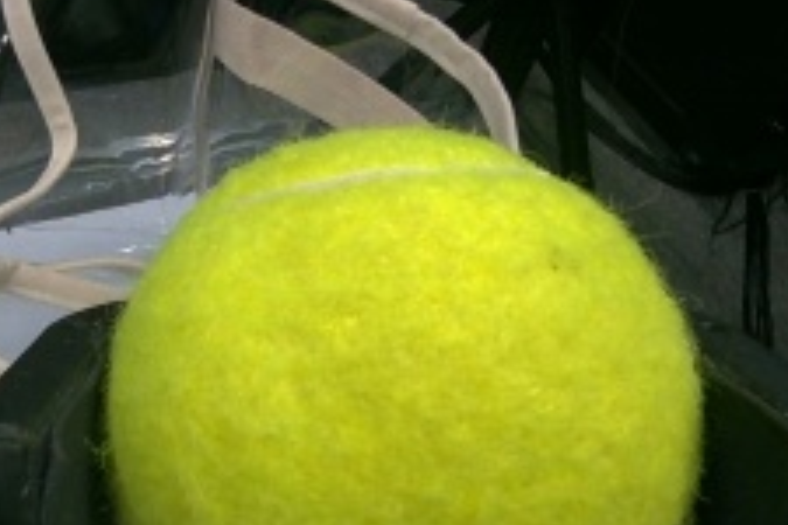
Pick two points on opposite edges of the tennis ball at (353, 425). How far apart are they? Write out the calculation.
Real span: about 6.0 cm
Edges: (110, 425), (698, 425)
Span in pixels = 698 - 110 = 588 px
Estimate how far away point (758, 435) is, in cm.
7.6
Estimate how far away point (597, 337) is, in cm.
7.0
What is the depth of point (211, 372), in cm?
7.0
